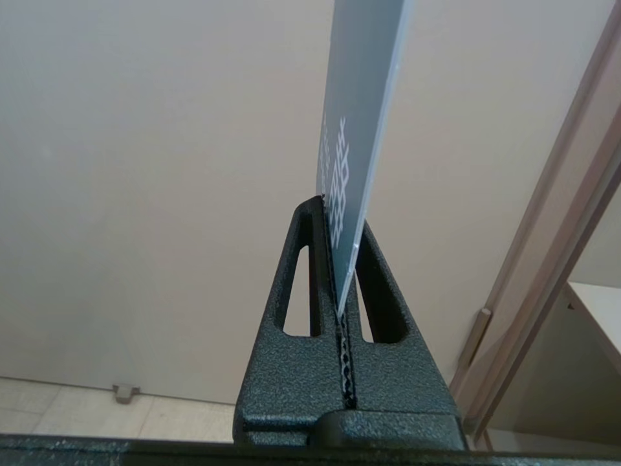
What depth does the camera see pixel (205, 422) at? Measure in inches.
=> The camera is 29.4 inches from pixel (205, 422).
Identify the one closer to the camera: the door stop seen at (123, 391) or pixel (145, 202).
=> Pixel (145, 202) is nearer the lens.
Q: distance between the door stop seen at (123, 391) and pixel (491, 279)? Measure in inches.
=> ~26.4 inches
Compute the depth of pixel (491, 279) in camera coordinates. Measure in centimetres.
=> Looks like 64.0 centimetres.
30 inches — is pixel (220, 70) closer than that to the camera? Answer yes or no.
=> Yes.
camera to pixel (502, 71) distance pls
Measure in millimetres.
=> Somewhere near 472 millimetres.
